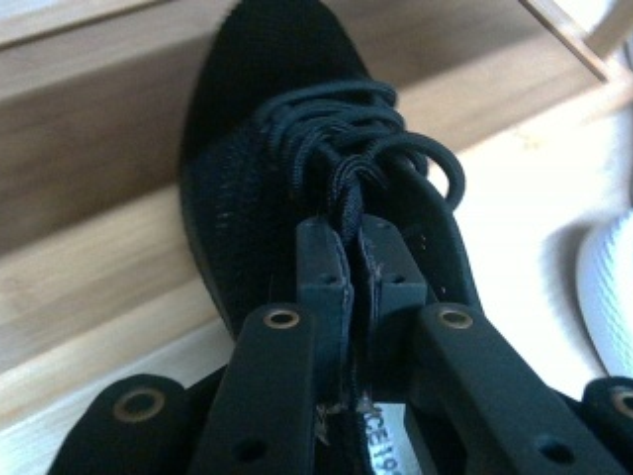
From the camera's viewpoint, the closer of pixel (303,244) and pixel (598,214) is pixel (303,244).
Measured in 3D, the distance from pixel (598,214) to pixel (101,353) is 28.0 cm.
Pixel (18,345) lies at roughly 18.6 cm from the camera.
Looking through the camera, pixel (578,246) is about 24.8 cm away.
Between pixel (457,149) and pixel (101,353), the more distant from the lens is pixel (457,149).
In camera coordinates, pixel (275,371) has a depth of 6.1 cm.
